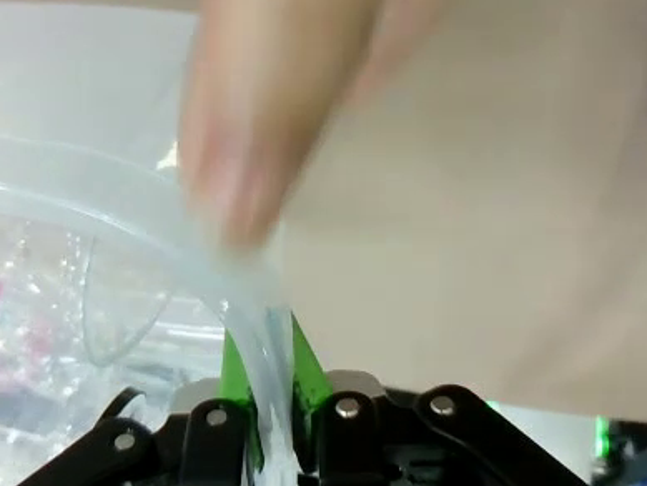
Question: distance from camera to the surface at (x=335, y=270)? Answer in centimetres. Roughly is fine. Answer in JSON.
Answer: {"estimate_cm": 42}

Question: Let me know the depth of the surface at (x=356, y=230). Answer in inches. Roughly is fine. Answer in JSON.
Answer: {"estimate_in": 16}

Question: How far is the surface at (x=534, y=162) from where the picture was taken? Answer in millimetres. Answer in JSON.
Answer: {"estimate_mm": 338}

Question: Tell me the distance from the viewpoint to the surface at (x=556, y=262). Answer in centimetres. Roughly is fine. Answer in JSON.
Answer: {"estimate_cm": 39}

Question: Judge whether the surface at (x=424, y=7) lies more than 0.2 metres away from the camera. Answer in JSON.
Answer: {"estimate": true}

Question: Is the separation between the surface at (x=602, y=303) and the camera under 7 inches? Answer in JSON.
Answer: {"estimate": false}

